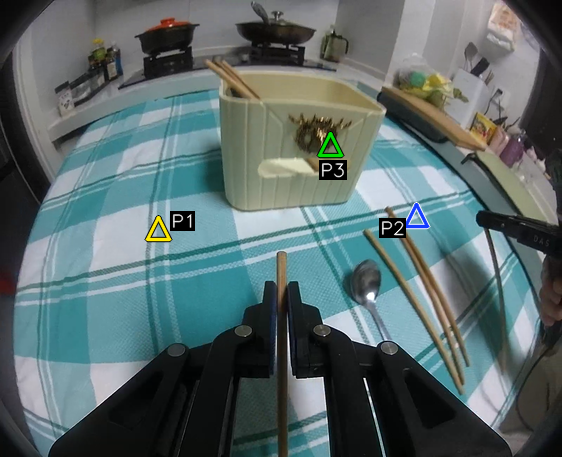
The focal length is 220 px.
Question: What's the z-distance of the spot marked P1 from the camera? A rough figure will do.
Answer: The spot marked P1 sits about 21 centimeters away.

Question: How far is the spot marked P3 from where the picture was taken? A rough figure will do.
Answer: Maybe 18 centimeters.

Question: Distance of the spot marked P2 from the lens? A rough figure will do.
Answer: 27 centimeters from the camera.

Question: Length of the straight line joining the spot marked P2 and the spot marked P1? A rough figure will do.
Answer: That's roughly 33 centimeters.

